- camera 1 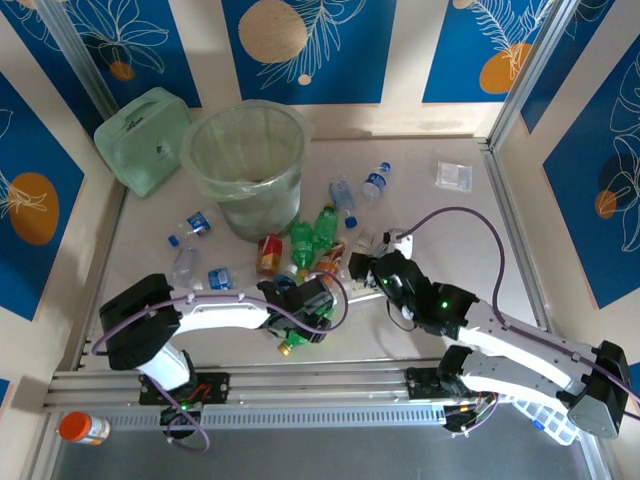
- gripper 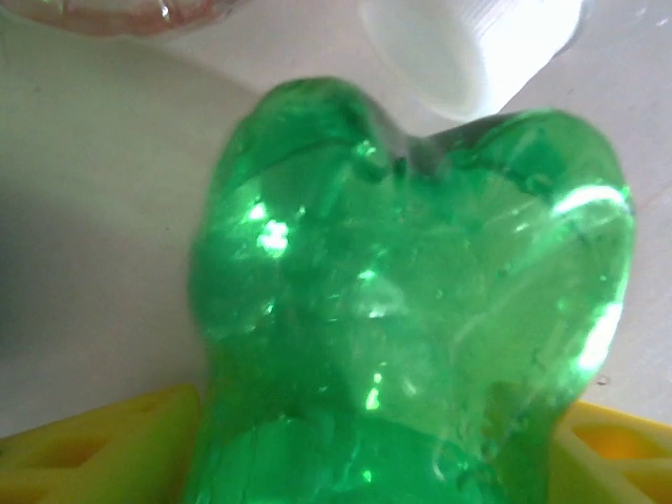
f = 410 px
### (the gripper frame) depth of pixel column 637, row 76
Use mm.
It's roughly 98 mm from the lens.

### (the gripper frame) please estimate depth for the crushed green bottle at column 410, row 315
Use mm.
The crushed green bottle at column 410, row 315 sits about 68 mm away.

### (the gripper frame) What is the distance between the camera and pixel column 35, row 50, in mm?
Looks like 88 mm.

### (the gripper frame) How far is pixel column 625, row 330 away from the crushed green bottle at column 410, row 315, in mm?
Close to 75 mm.

